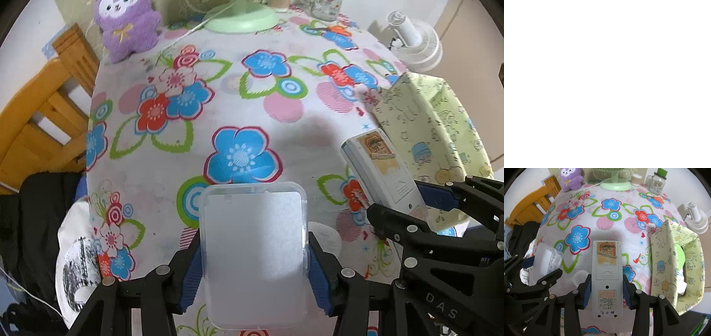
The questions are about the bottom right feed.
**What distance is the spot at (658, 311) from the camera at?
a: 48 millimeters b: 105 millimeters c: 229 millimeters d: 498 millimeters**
a

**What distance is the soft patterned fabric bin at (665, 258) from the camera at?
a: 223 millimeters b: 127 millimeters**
b

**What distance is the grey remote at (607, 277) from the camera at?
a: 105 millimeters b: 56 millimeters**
a

